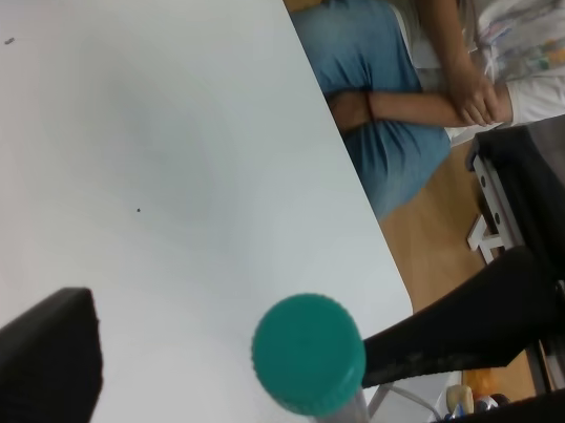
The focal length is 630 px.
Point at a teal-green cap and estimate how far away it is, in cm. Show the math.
Pixel: (307, 343)
Edges: (270, 394), (349, 315)
Size in the image = sqrt((349 - 270)^2 + (394 - 315)^2) = 112 px
Actual size: about 1.9 cm
Depth = focal length * actual size / size in the image = 630 * 1.9 / 112 = 10.7 cm
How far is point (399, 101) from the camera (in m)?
1.10
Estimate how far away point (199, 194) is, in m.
0.42
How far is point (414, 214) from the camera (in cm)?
225.8
